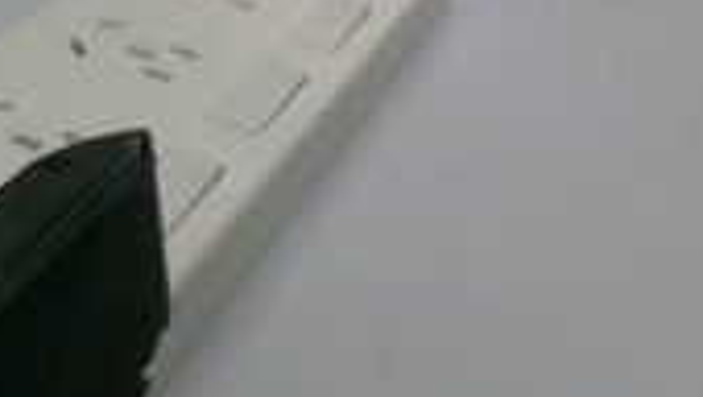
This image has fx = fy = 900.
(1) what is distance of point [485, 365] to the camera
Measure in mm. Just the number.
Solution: 209
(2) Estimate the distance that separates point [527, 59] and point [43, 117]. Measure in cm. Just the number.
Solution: 16.5
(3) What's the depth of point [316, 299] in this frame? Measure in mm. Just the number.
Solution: 219
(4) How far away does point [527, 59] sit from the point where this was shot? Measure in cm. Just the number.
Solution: 31.0
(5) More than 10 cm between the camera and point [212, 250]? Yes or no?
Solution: yes
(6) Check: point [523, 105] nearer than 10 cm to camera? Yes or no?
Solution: no
